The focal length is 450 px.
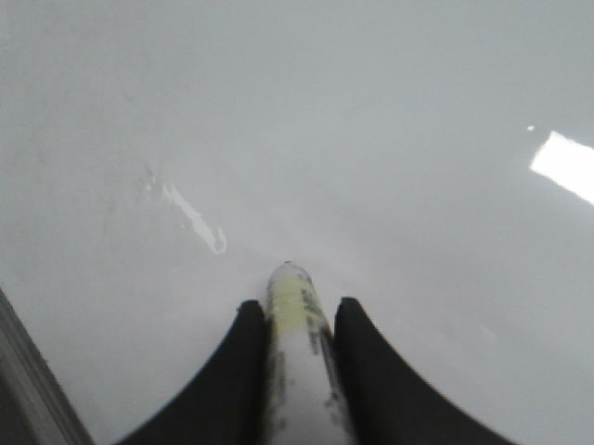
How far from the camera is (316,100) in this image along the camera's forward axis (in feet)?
0.647

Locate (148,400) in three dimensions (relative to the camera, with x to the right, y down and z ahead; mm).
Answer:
(-61, 76, 184)

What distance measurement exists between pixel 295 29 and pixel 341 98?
4.4cm

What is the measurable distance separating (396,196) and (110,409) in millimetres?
145

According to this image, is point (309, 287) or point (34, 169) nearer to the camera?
point (309, 287)

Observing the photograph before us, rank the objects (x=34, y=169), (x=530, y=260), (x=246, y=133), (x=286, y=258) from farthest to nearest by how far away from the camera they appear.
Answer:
(x=34, y=169), (x=246, y=133), (x=286, y=258), (x=530, y=260)

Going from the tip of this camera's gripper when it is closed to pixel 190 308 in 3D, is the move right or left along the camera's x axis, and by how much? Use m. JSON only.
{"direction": "left", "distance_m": 0.047}

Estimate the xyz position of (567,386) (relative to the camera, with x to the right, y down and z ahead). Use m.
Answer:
(0.084, 0.055, 0.144)

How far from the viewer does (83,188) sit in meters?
0.222

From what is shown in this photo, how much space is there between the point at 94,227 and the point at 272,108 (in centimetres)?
10.0

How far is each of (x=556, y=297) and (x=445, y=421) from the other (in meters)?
0.107

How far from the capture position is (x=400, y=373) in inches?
3.18

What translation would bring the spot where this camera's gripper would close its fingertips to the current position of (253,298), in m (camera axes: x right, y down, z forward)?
(-0.020, 0.003, 0.066)

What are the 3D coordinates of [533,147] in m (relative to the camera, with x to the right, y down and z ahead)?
(0.084, -0.023, 0.166)

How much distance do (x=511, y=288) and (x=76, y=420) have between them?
180 millimetres

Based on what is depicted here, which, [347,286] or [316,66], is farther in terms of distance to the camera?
[316,66]

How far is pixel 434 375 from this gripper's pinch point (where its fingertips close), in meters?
0.064

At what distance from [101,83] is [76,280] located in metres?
0.102

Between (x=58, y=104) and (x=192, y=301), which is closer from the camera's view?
(x=192, y=301)

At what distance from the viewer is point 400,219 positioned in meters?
0.173

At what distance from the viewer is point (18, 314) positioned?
0.215 meters

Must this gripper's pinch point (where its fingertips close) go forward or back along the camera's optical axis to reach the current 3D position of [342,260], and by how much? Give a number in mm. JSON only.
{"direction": "forward", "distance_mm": 59}

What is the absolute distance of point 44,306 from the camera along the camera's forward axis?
0.211m

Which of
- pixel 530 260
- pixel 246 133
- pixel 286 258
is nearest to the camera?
pixel 530 260

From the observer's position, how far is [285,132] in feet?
0.649

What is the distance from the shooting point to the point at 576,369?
0.145m

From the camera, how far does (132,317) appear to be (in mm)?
196
